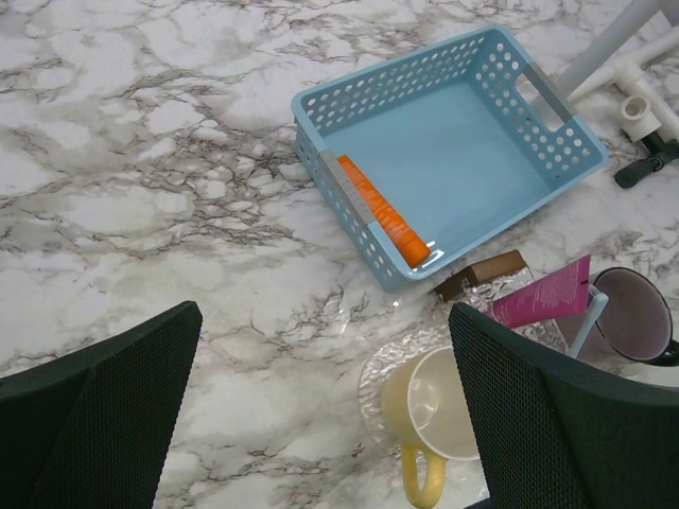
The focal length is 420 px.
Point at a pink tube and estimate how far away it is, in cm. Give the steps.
Position in the image: (557, 296)
Opposite edges: (536, 281), (554, 317)
Span in the image = sqrt((554 - 536)**2 + (317 - 281)**2) = 40 px
Physical span ~ 3.1 cm
Distance = focal length * physical span / span in the image = 420 * 3.1 / 40 = 32.5 cm
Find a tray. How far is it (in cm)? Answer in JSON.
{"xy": [437, 124], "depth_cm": 52.1}
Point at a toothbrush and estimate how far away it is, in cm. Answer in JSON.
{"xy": [597, 299], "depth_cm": 28.6}
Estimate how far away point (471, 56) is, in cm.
51.3
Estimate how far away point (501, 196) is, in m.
0.50
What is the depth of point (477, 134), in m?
0.53
